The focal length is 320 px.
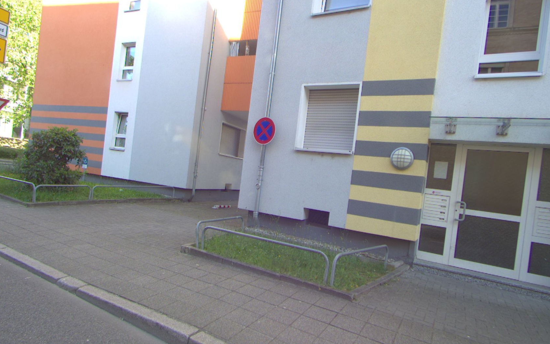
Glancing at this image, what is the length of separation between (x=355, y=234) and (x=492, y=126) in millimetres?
2912

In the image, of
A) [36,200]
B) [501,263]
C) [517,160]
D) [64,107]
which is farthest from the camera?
[64,107]

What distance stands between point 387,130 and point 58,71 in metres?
15.7

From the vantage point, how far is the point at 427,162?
597cm

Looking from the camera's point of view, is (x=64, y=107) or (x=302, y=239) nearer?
(x=302, y=239)

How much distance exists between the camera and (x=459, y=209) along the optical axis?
5820mm

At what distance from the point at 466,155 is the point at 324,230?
2906mm

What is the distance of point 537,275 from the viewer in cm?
526

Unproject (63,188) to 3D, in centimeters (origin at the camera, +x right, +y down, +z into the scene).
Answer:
(-587, 45, 878)

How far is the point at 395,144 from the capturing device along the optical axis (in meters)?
5.98

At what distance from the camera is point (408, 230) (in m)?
5.81

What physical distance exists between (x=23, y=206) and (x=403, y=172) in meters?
8.70

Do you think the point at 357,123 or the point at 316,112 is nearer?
the point at 357,123

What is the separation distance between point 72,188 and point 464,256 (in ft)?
32.8

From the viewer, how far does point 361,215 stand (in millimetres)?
6178

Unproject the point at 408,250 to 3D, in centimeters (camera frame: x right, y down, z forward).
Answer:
(243, 138, 590)

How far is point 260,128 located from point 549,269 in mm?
5623

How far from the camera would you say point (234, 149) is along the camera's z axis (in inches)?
598

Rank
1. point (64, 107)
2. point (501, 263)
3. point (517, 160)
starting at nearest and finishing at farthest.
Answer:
point (501, 263) → point (517, 160) → point (64, 107)

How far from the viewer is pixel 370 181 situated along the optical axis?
6.15 meters

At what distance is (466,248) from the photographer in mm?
5736

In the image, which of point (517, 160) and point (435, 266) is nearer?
point (435, 266)

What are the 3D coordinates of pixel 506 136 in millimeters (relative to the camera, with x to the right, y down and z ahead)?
(3692, -543, 5287)
